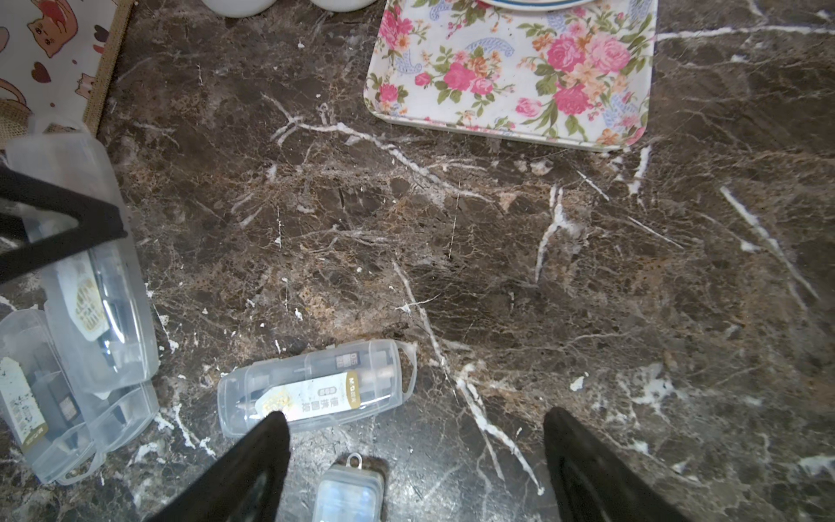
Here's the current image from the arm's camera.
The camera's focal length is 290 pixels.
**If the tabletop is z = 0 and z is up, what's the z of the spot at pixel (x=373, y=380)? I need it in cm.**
1.8 centimetres

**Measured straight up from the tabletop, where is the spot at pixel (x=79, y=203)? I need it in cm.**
10.7 centimetres

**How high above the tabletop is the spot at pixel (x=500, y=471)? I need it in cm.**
0.0 centimetres

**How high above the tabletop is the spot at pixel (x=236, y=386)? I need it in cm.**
1.6 centimetres

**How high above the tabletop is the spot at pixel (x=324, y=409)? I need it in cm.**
1.6 centimetres

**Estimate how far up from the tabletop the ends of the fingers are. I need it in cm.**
11.6 centimetres

